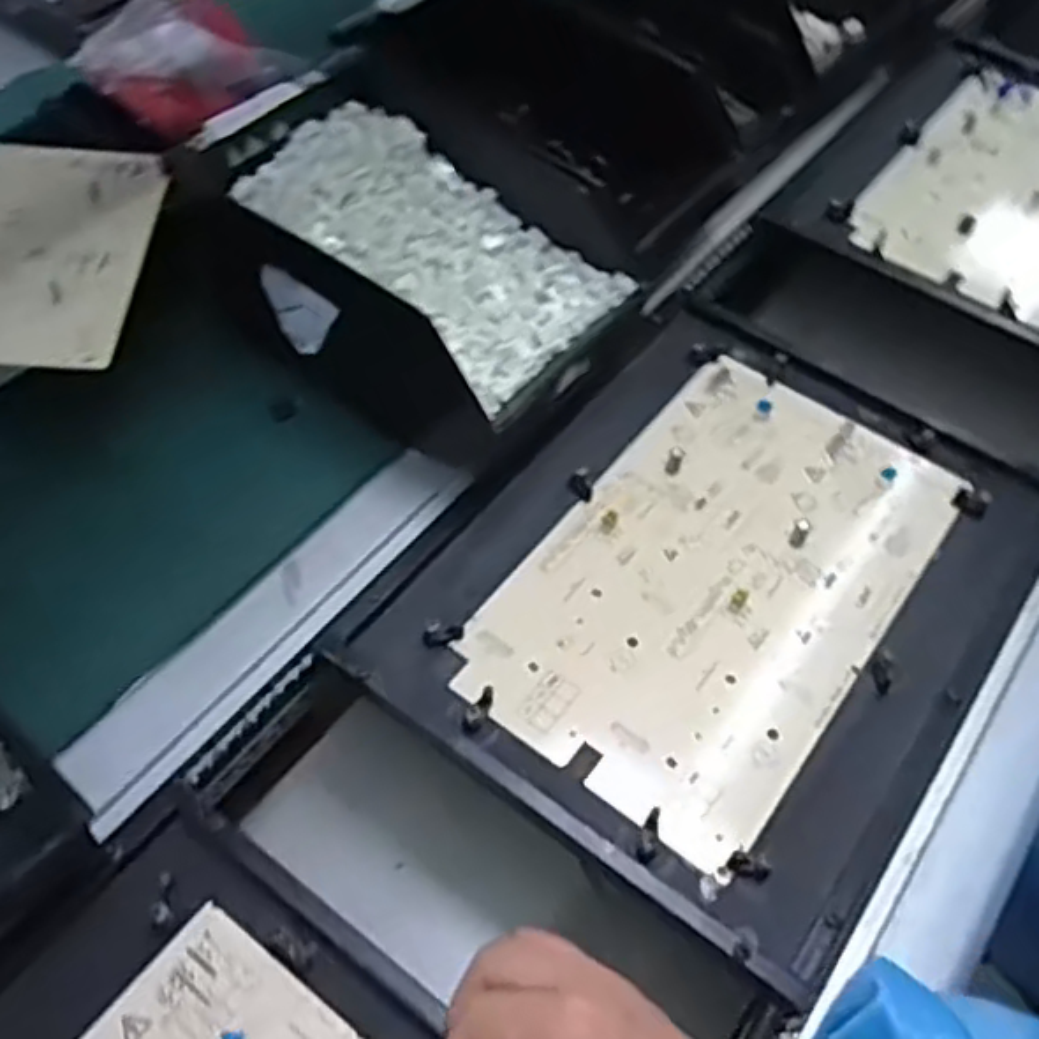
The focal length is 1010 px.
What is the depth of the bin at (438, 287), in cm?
58.0
